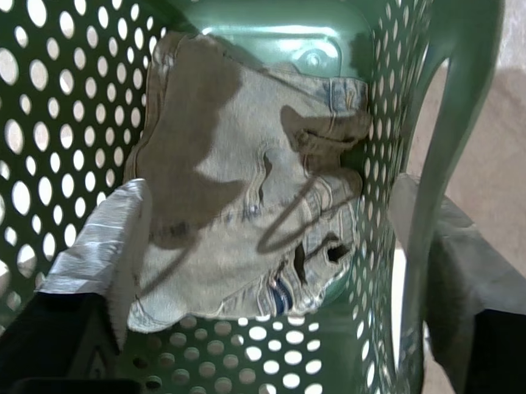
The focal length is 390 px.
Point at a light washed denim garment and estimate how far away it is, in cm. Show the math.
Pixel: (251, 129)
Opposite edges: (227, 318), (256, 68)
Apparent span = √((256 − 227)² + (318 − 68)²) = 252 px
True span ≈ 23.3 cm
Depth = focal length × true span ÷ apparent span = 390 × 23.3 ÷ 252 = 36.1 cm
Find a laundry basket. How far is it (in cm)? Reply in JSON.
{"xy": [31, 52], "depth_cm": 20.0}
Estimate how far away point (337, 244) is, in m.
0.384
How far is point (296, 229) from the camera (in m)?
0.368
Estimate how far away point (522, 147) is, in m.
0.397
